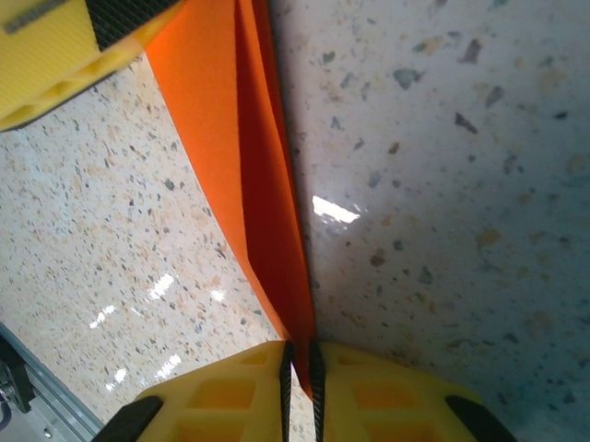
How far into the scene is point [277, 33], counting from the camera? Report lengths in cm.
About 6.8 centimetres from the camera.
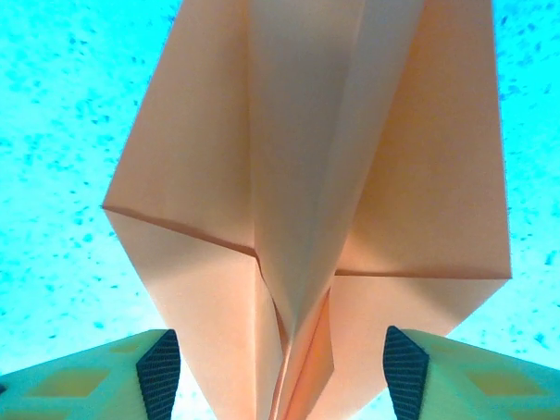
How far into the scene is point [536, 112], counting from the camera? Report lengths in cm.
About 12.8 centimetres from the camera.
